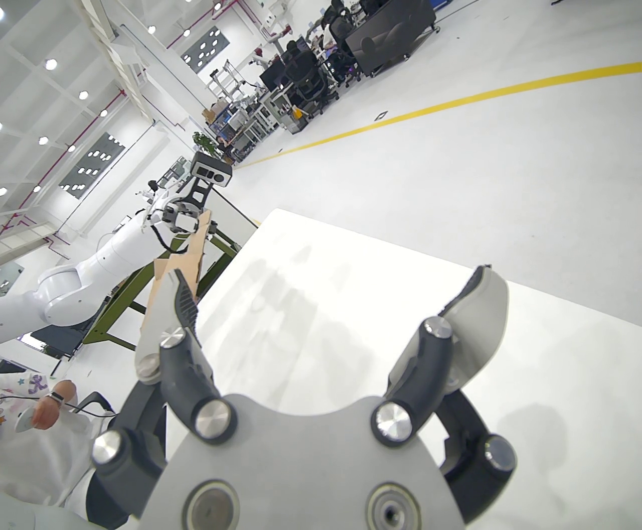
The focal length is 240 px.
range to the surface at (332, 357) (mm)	326
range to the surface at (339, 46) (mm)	3155
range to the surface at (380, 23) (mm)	2659
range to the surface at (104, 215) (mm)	4729
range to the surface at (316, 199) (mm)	2122
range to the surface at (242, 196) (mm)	3695
